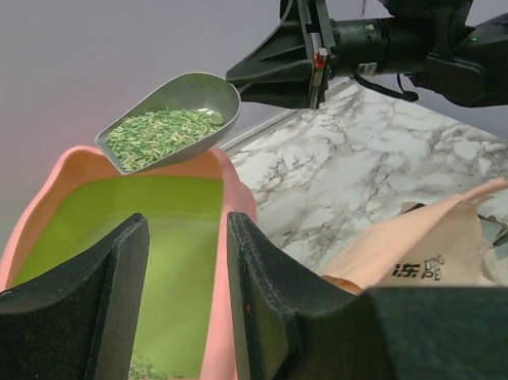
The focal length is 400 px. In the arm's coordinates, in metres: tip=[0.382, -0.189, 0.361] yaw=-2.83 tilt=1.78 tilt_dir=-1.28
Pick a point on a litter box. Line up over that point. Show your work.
Litter box: pixel (185, 339)
Going straight down, the gripper lands: below the picture
Gap right in the picture ≈ -0.049 m
Gap up in the picture ≈ 0.144 m
Picture right, in the arm's axes = (cos(yaw), sin(yaw)) = (cos(-2.83), sin(-2.83)) = (-0.952, -0.307)
Picture up, in the arm's axes = (-sin(yaw), cos(yaw)) = (0.307, -0.952)
Move = gap right × picture right + gap up × picture up = -0.049 × (-0.952, -0.307) + 0.144 × (0.307, -0.952) = (0.091, -0.122) m
Goal = tip + move = (0.382, -0.189) + (0.091, -0.122) = (0.473, -0.311) m
Length of the move = √(0.091² + (-0.122)²) = 0.152 m
Lined up to begin with (within 0.02 m)? 0.152 ≥ 0.02, so no
